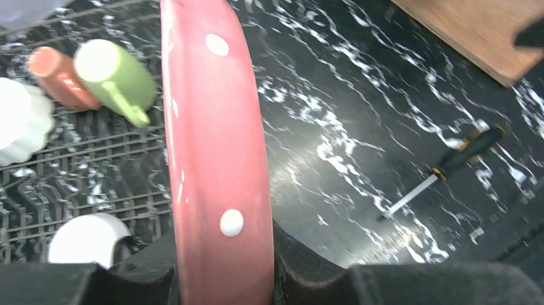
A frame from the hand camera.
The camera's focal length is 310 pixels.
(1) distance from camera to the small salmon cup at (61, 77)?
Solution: around 41.5 centimeters
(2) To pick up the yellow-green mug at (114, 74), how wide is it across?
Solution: around 7.7 centimeters
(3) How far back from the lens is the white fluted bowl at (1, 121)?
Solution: around 44.7 centimeters
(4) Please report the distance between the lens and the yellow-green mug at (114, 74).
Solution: around 38.6 centimeters
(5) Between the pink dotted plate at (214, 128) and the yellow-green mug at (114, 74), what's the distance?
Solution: around 36.3 centimeters
